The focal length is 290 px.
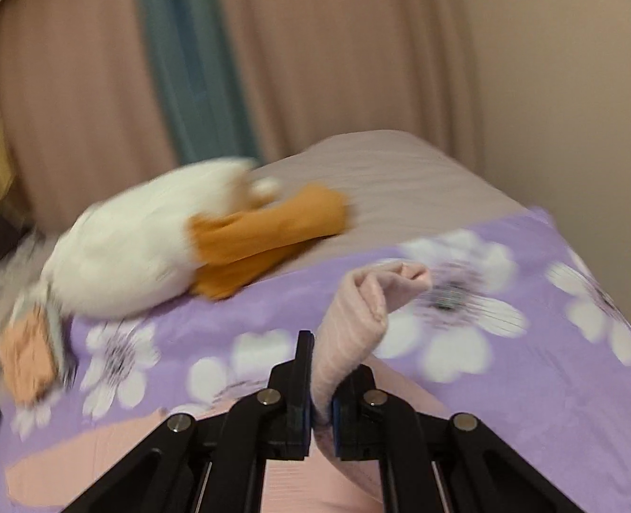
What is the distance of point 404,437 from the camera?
2.35 inches

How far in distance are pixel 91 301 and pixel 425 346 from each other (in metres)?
0.572

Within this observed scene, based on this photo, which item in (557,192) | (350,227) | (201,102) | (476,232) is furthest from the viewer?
(201,102)

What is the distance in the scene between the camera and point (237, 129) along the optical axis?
3.302ft

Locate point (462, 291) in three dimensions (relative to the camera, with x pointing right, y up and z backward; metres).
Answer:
(0.214, -0.050, -0.383)

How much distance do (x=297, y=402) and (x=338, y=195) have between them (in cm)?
50.8

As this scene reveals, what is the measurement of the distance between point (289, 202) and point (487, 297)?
35.9 centimetres

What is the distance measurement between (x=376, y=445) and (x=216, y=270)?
0.409m

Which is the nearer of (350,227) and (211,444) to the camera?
(211,444)

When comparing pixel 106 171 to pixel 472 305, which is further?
pixel 106 171

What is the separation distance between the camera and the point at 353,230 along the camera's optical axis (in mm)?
546

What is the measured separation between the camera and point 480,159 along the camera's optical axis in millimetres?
1077

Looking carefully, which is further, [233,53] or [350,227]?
[233,53]

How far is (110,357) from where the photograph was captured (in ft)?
1.506

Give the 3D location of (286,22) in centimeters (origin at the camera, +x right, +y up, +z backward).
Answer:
(-11.1, 84.1, -78.9)

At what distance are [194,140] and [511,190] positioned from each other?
1275 millimetres

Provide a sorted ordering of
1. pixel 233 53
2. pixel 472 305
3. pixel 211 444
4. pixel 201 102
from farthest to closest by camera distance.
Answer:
pixel 201 102 → pixel 233 53 → pixel 472 305 → pixel 211 444

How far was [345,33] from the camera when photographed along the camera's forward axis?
0.824 meters

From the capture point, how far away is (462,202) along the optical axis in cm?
54.4

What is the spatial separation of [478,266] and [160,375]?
21.51 inches

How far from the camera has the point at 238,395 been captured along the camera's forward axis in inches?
14.20

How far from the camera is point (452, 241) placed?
422 millimetres

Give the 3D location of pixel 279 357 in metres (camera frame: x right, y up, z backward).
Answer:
(-0.053, -0.146, -0.402)
